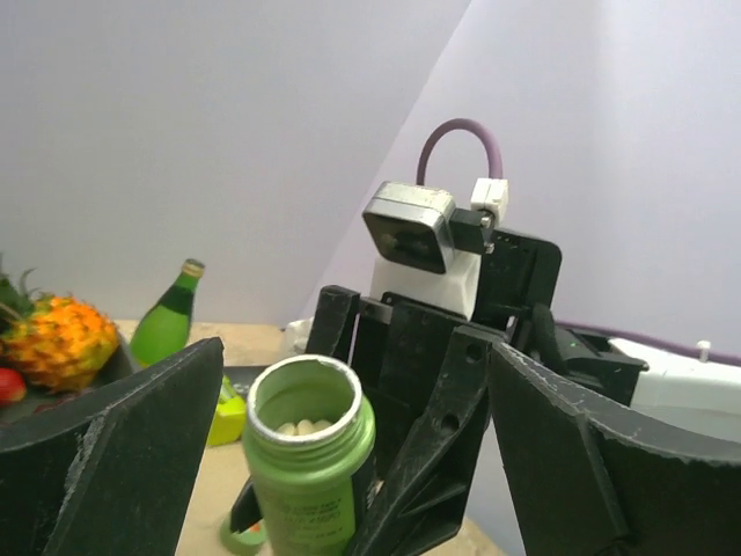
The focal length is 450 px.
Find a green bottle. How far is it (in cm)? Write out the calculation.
Position in the image: (163, 330)
Edges: (156, 303), (190, 329)
Size in the image = √((190 − 156)² + (329 − 303)²) = 43 px
Real size ≈ 5.6 cm
Depth = focal length × real size ÷ size in the image = 450 × 5.6 ÷ 43 = 58.6 cm
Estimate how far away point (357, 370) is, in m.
0.26
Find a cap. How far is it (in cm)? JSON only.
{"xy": [193, 266], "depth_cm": 58.2}
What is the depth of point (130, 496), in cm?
9.3
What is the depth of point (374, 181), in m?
0.98
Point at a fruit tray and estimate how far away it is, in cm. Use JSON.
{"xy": [122, 364], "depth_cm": 54.4}
